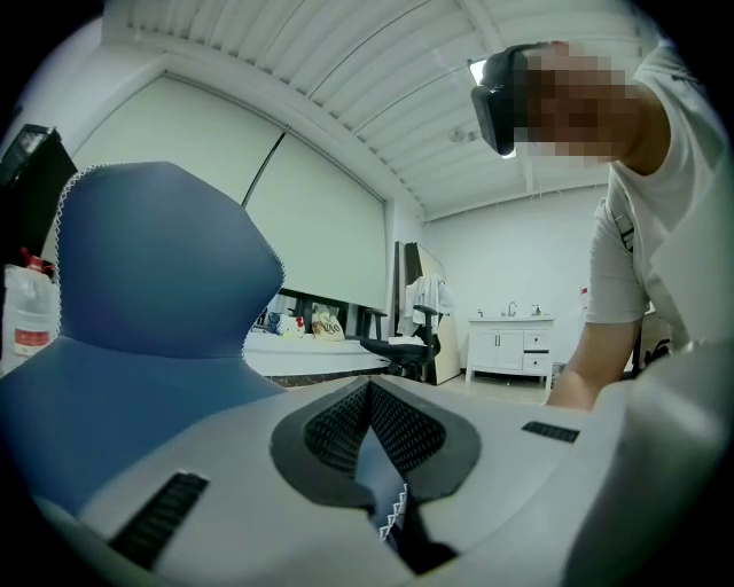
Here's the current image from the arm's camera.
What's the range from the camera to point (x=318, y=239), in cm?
~171.9cm
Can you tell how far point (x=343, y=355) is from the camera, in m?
~1.638m
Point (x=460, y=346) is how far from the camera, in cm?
~244.5cm
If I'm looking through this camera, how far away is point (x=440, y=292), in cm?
~161.5cm
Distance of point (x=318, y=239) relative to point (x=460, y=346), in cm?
~250.0cm
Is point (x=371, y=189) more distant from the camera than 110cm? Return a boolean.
true
